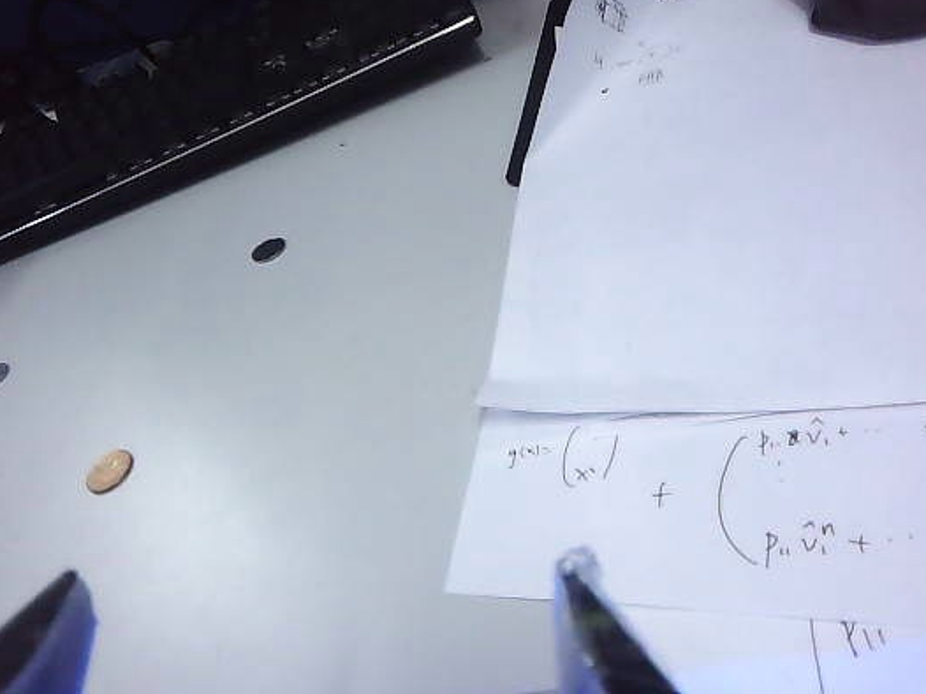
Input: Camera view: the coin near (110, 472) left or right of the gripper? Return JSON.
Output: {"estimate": "left"}
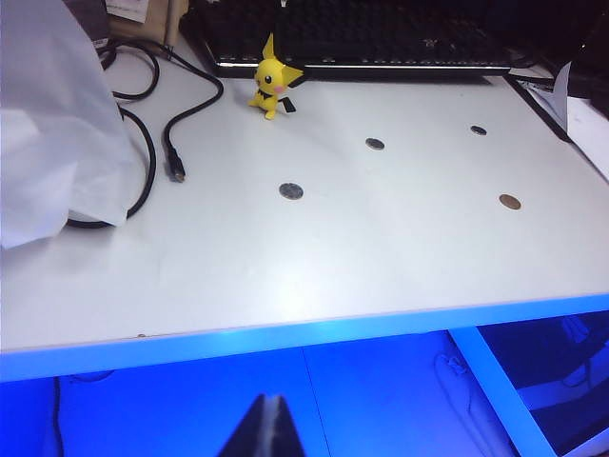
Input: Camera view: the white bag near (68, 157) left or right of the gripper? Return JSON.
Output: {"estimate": "left"}
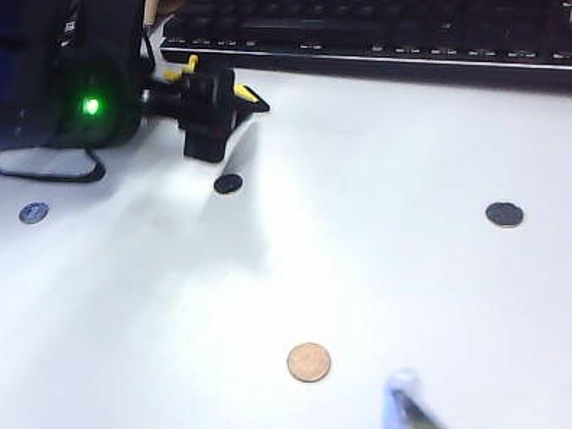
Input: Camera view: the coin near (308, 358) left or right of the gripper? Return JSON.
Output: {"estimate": "right"}
